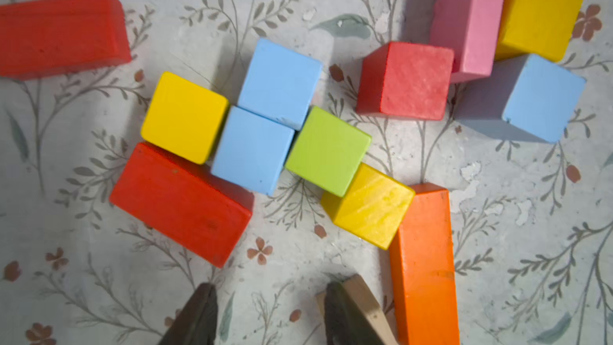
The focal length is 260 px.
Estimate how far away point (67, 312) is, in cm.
14.4
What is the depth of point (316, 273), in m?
0.14
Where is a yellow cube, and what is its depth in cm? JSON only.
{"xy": [541, 3], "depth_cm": 11.4}
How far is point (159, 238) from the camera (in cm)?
14.0
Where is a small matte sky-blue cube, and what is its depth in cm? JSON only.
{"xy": [283, 76], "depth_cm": 11.4}
